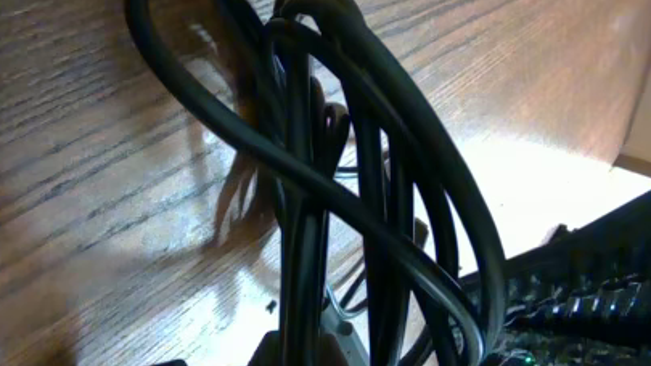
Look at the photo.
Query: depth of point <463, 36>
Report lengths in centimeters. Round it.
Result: 23 centimeters
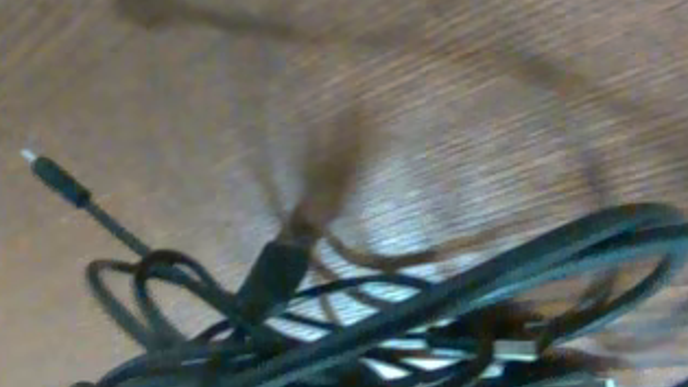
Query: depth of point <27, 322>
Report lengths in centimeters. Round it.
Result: 35 centimeters
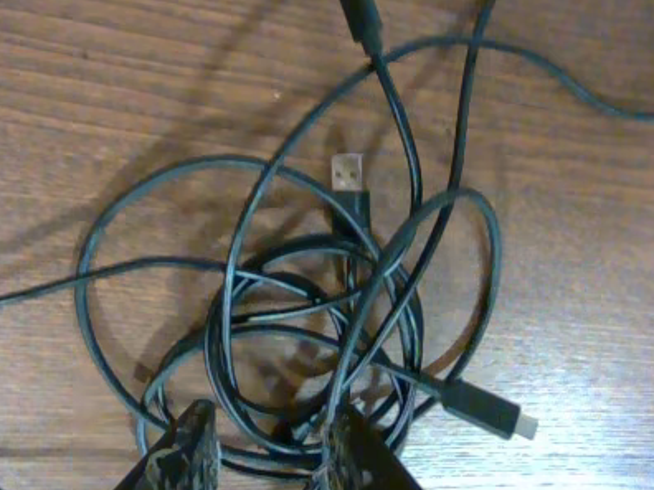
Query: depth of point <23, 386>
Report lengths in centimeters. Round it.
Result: 19 centimeters
